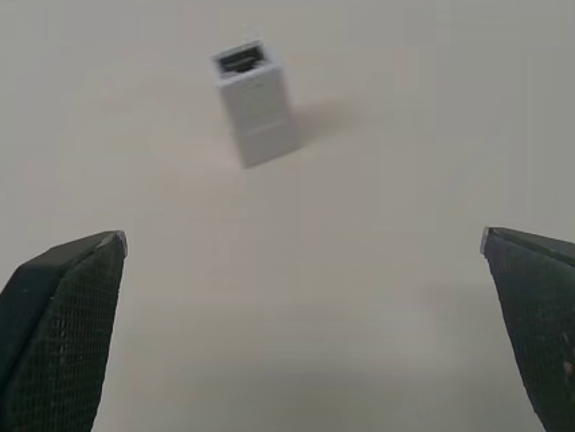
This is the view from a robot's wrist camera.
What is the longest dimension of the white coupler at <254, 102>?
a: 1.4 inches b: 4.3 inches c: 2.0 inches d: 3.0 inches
a
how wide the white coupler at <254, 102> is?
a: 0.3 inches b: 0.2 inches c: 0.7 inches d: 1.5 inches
c
